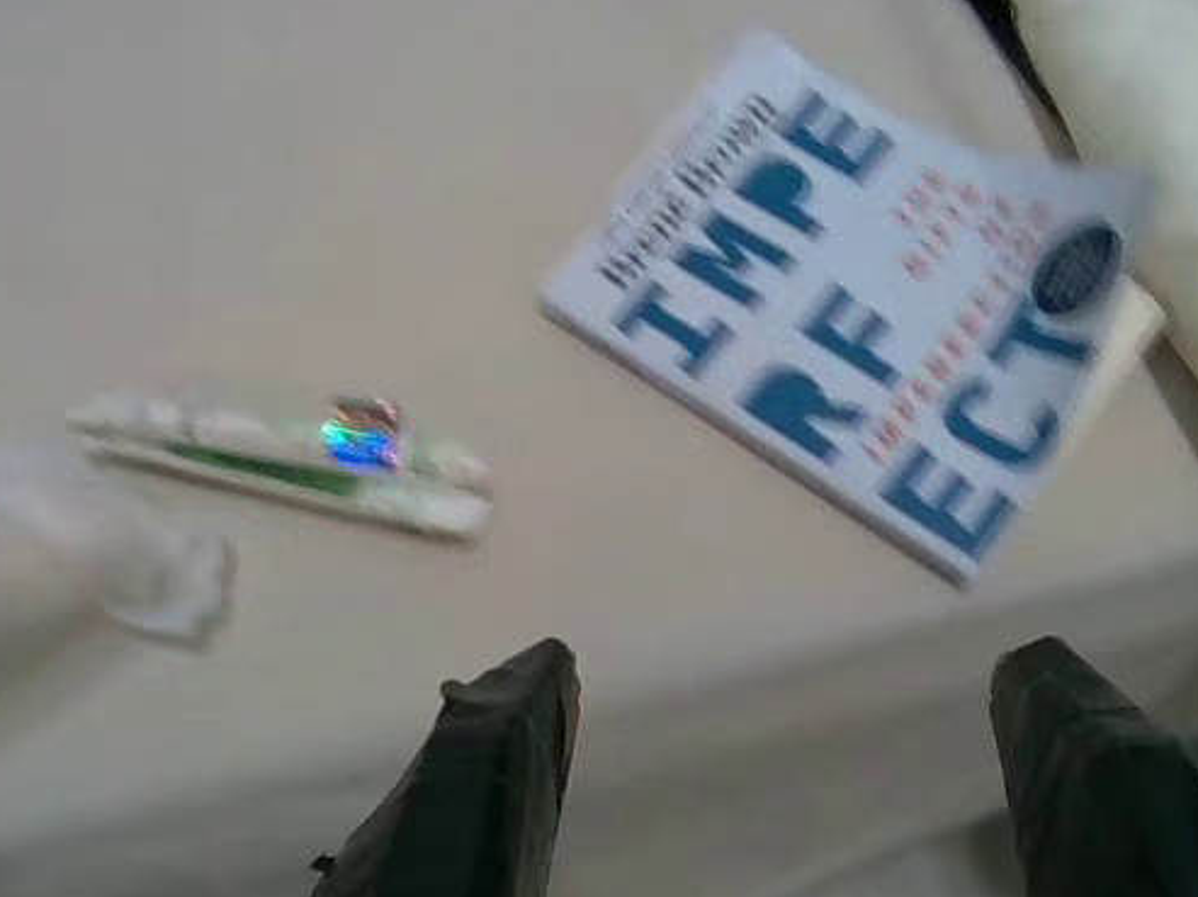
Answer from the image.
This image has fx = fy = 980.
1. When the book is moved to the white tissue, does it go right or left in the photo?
left
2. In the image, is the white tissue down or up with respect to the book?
down
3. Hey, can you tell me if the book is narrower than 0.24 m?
yes
